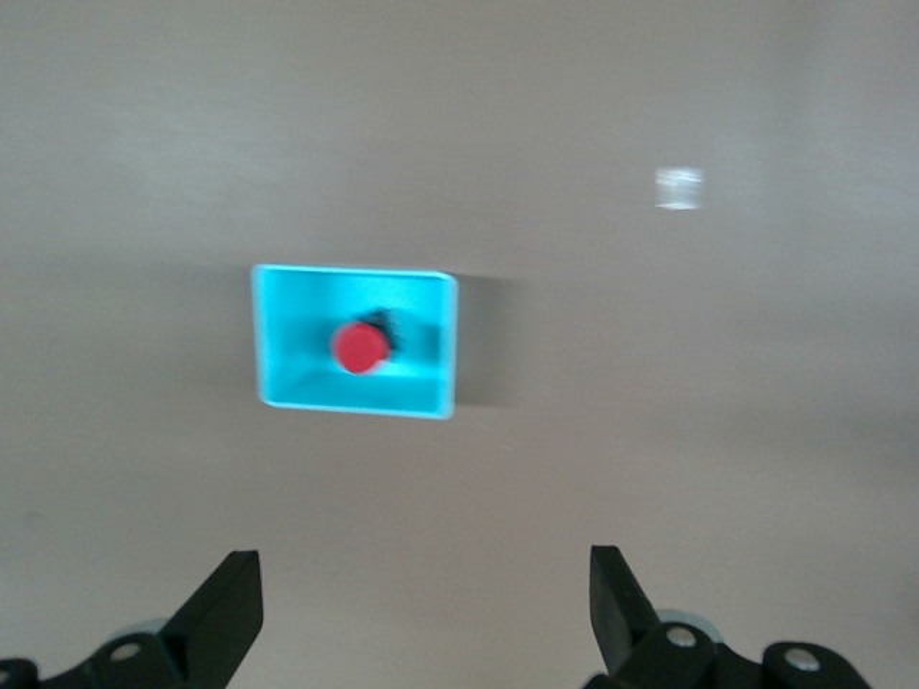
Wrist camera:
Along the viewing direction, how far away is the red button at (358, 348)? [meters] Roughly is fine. 0.40
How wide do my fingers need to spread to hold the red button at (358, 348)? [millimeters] 38
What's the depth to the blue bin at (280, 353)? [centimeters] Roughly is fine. 44
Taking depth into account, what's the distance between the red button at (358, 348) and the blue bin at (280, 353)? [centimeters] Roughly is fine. 8
